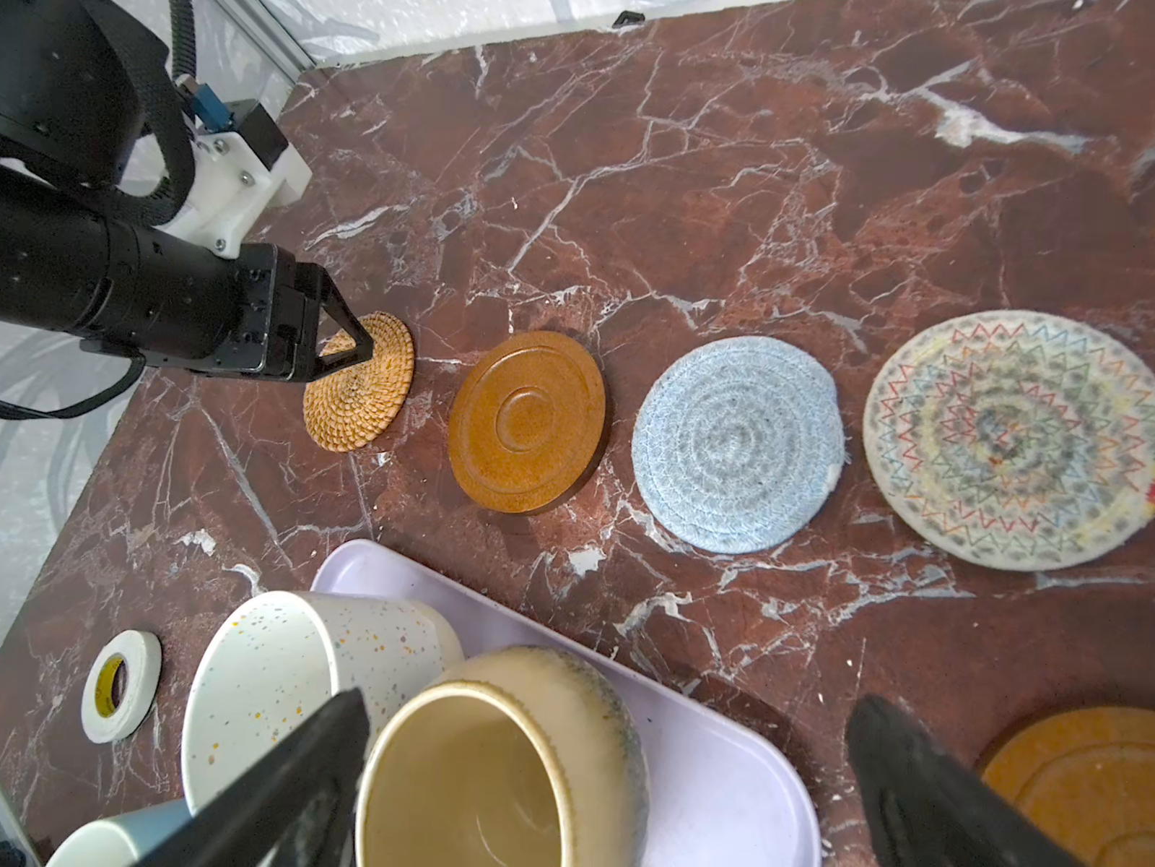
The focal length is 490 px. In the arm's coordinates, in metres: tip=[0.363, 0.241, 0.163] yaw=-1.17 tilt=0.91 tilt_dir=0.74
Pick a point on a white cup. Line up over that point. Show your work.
White cup: pixel (297, 648)
Spot straight below the gripper: (724, 669)
Gap right in the picture: about -0.202 m
Gap up in the picture: about 0.010 m
Picture right, in the arm's axes = (cos(yaw), sin(yaw)) = (cos(-1.17), sin(-1.17)) = (0.390, -0.921)
Picture up, in the arm's axes = (-sin(yaw), cos(yaw)) = (0.921, 0.390)
Move = gap right * picture right + gap up * picture up = -0.202 * (0.390, -0.921) + 0.010 * (0.921, 0.390) = (-0.070, 0.190) m
New position = tip + move = (0.363, 0.241) + (-0.070, 0.190) = (0.293, 0.431) m
Length of the move = sqrt((-0.070)^2 + 0.190^2) = 0.202 m
Already lined up (within 0.02 m)? 0.202 >= 0.02, so no
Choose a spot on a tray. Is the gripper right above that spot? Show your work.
Tray: pixel (730, 799)
Spot straight below the gripper: (724, 669)
Gap right in the picture: about -0.002 m
Gap up in the picture: about -0.047 m
Picture right, in the arm's axes = (cos(yaw), sin(yaw)) = (cos(-1.17), sin(-1.17)) = (0.390, -0.921)
Picture up, in the arm's axes = (-sin(yaw), cos(yaw)) = (0.921, 0.390)
Move = gap right * picture right + gap up * picture up = -0.002 * (0.390, -0.921) + (-0.047) * (0.921, 0.390) = (-0.044, -0.016) m
New position = tip + move = (0.363, 0.241) + (-0.044, -0.016) = (0.319, 0.225) m
Length of the move = sqrt((-0.044)^2 + (-0.016)^2) = 0.047 m
Lined up (within 0.02 m)? 0.047 >= 0.02, so no
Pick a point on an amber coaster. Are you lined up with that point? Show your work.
Amber coaster: pixel (528, 402)
Spot straight below the gripper: (724, 669)
Gap right in the picture: about -0.104 m
Gap up in the picture: about 0.141 m
Picture right, in the arm's axes = (cos(yaw), sin(yaw)) = (cos(-1.17), sin(-1.17)) = (0.390, -0.921)
Picture up, in the arm's axes = (-sin(yaw), cos(yaw)) = (0.921, 0.390)
Move = gap right * picture right + gap up * picture up = -0.104 * (0.390, -0.921) + 0.141 * (0.921, 0.390) = (0.089, 0.151) m
New position = tip + move = (0.363, 0.241) + (0.089, 0.151) = (0.452, 0.392) m
Length of the move = sqrt(0.089^2 + 0.151^2) = 0.175 m
Lined up (within 0.02 m)? 0.175 >= 0.02, so no
